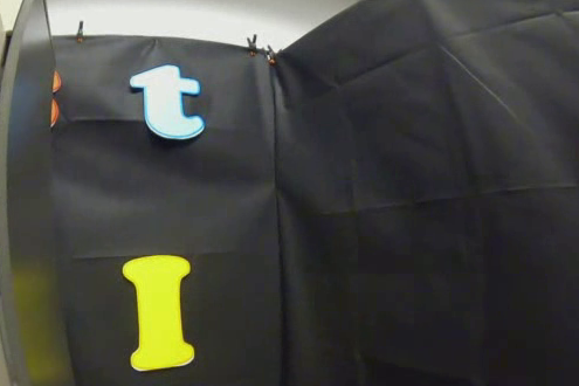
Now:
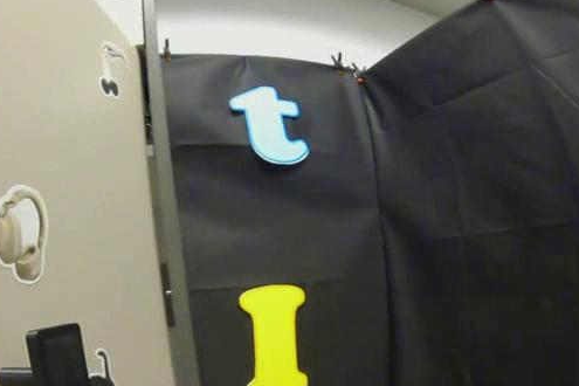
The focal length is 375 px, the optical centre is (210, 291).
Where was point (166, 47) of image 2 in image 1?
[79, 29]
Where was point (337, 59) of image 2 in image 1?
[252, 40]
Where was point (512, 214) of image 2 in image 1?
[404, 188]
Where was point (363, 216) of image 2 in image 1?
[258, 191]
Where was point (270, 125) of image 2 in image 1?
[168, 102]
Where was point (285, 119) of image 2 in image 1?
[185, 97]
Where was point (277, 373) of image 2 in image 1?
[163, 344]
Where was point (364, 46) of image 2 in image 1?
[285, 28]
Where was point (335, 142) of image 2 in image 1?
[235, 119]
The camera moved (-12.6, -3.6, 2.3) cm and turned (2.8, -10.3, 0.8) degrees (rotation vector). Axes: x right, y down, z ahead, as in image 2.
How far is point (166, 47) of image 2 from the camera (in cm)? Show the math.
In image 1: (79, 29)
Lens distortion: too large to triangulate
Depth by eye: about 99.8 cm
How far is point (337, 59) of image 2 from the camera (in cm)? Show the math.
In image 1: (252, 40)
Lens distortion: too large to triangulate
Depth by eye: about 109.0 cm
